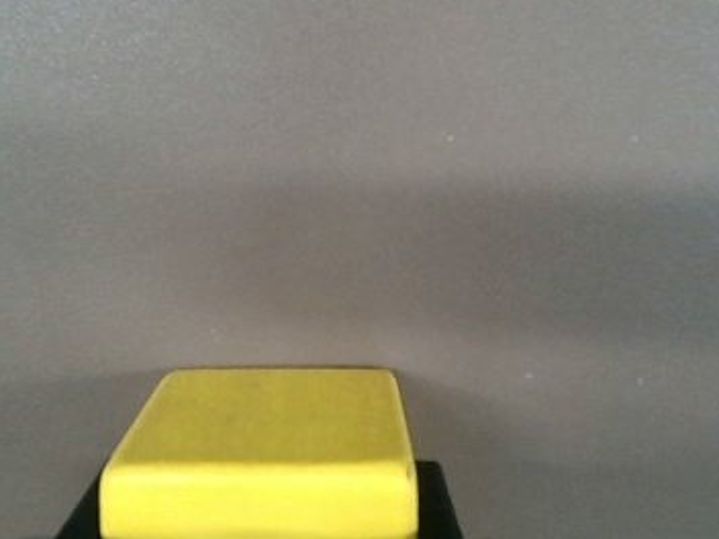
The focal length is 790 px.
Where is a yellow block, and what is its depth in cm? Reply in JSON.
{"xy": [260, 476], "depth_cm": 12.2}
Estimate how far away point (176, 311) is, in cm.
16.7
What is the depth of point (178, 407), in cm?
14.6
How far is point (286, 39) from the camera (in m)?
0.157
